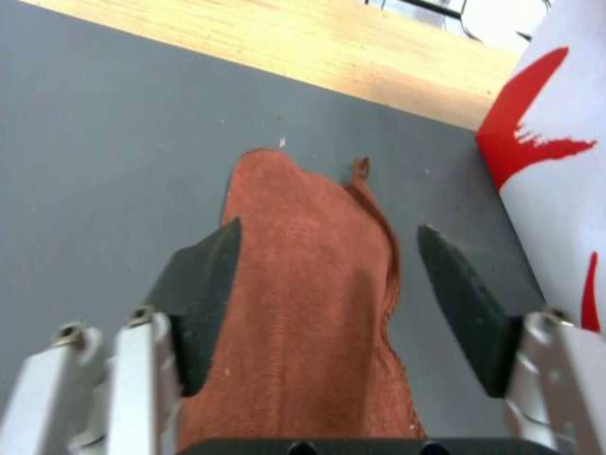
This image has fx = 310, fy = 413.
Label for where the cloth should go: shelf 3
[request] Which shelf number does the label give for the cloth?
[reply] The label gives shelf 3 for the cloth.
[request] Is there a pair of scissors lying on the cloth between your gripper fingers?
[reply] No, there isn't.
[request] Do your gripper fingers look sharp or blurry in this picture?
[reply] My gripper fingers look somewhat blurry.
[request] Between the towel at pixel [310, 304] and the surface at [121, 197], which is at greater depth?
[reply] surface at [121, 197]
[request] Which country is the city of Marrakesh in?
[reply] Marrakesh is in Morocco.
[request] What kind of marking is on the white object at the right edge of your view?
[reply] It has bold red shapes that look like brush strokes.
